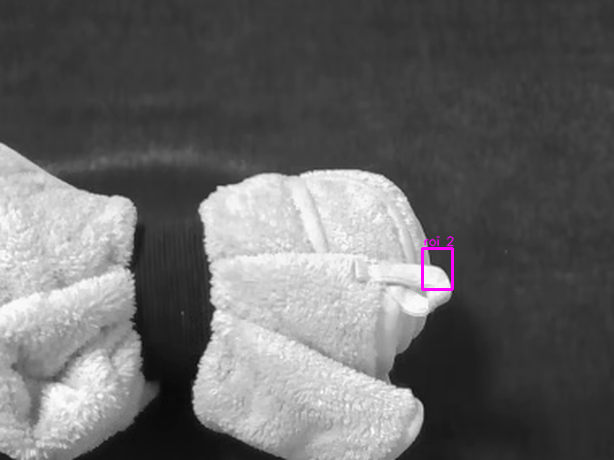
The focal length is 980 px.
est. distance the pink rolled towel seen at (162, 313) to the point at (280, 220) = 49 mm.
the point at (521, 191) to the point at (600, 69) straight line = 84 mm.
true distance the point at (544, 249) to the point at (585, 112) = 79 mm.
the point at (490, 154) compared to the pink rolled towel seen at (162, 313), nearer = The pink rolled towel seen at (162, 313).
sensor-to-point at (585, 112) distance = 466 mm.
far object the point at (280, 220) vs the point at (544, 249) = The point at (544, 249).
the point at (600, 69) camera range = 480 mm.
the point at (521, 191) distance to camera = 439 mm.
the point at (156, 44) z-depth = 453 mm.
